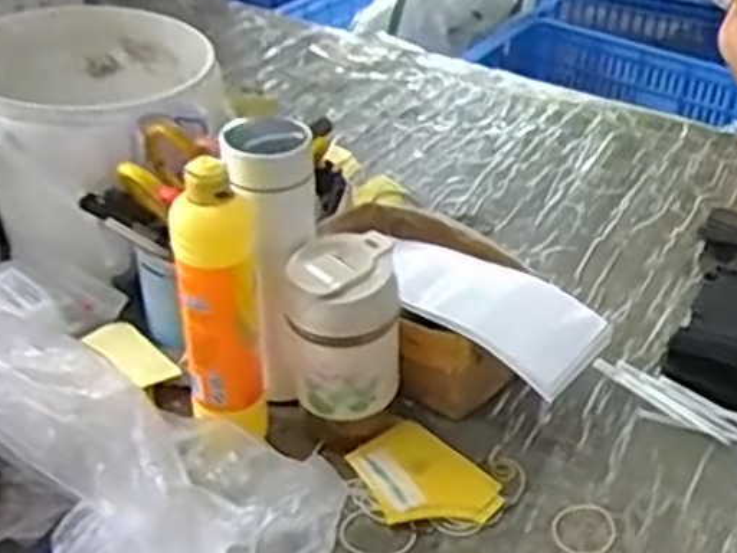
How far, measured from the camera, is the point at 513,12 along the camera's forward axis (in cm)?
198.2

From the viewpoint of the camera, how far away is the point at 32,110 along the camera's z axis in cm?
81.3

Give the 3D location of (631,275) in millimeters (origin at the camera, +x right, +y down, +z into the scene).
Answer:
(270, -1, 973)

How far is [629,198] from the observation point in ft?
3.565

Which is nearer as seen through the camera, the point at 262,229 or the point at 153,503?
the point at 153,503

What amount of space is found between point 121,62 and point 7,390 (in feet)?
1.657

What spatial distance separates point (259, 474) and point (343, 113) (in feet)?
2.137

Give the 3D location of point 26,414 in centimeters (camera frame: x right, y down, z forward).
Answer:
(-18.3, 7.6, 57.3)

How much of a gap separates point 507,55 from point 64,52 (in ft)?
3.729

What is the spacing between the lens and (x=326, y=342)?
712 mm

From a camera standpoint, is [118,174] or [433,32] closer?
[118,174]

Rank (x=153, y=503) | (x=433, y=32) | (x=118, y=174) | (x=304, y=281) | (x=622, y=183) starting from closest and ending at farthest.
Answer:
(x=153, y=503) → (x=304, y=281) → (x=118, y=174) → (x=622, y=183) → (x=433, y=32)

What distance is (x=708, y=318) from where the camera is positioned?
0.862 meters

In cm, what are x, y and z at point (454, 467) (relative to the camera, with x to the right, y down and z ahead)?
(6.7, 14.6, 74.2)

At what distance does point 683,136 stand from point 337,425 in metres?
0.652

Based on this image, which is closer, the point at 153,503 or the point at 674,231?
the point at 153,503

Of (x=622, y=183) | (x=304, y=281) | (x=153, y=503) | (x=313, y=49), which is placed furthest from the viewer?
(x=313, y=49)

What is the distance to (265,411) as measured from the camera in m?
0.779

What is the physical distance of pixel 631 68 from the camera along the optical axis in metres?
1.868

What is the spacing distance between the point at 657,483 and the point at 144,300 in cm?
44.8

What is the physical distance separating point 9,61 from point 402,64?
0.556 metres

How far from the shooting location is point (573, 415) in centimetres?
80.0

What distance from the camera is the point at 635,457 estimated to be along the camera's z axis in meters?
0.761
